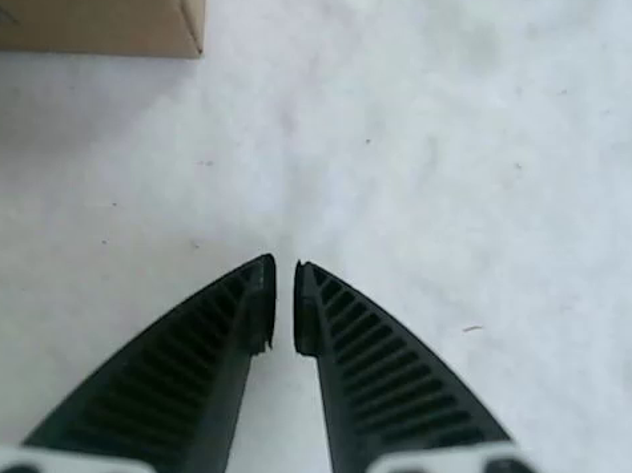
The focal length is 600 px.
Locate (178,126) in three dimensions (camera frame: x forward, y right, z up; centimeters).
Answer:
(15.0, -3.4, 2.8)

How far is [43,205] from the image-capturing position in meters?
0.15

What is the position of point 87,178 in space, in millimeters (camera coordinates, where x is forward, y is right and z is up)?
(148, -57, 14)

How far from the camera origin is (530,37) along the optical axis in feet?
0.52

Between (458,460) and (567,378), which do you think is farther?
(567,378)

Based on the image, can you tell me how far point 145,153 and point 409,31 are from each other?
2.95 inches

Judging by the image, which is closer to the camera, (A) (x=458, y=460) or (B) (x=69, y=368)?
(A) (x=458, y=460)

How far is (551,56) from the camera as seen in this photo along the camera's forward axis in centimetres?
15.8

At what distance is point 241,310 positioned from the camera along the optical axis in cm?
11.6

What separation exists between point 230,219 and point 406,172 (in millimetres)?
47

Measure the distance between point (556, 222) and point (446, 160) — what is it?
3.3cm

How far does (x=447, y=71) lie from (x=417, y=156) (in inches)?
0.95

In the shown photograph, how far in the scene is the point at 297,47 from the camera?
6.01 inches

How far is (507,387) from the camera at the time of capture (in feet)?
0.51

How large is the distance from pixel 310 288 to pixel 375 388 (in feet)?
0.11

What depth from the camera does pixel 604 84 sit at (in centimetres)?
15.9

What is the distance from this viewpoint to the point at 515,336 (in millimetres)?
155

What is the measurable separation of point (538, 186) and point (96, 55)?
117 millimetres

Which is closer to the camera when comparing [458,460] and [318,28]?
[458,460]

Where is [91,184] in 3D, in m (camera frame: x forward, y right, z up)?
(0.148, -0.056, 0.013)

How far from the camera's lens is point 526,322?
0.15 metres
